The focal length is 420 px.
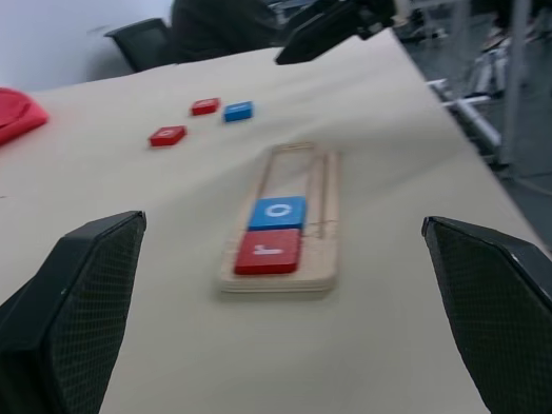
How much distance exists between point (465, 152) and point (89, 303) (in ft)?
0.926

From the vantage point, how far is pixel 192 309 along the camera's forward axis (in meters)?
0.205

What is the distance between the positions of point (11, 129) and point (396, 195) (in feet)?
1.706

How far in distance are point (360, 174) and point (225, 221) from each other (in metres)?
0.099

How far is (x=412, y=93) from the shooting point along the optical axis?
40.1 cm

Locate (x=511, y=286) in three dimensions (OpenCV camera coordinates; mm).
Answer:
(40, 13, 71)

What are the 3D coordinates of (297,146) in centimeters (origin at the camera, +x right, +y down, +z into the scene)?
(1.7, -4.9, 33.8)

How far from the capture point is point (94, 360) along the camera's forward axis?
0.231 ft

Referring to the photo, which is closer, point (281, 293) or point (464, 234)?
point (464, 234)

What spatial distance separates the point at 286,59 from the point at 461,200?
0.197m

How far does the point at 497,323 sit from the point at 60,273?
0.075 meters

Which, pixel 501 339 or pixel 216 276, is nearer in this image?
pixel 501 339

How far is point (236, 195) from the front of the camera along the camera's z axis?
29.6cm

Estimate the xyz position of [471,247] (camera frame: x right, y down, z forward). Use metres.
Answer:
(0.039, 0.008, 0.085)

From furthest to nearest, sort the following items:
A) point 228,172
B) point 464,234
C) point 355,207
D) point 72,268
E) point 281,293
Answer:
point 228,172, point 355,207, point 281,293, point 464,234, point 72,268

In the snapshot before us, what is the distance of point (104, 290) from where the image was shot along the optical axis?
0.075 m

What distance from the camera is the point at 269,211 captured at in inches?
9.78

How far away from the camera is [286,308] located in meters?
0.195

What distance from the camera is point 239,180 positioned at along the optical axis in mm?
315

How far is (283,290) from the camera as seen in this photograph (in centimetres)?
20.4

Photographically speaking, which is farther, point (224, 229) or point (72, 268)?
point (224, 229)

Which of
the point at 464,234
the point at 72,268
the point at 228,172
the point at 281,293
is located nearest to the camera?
the point at 72,268
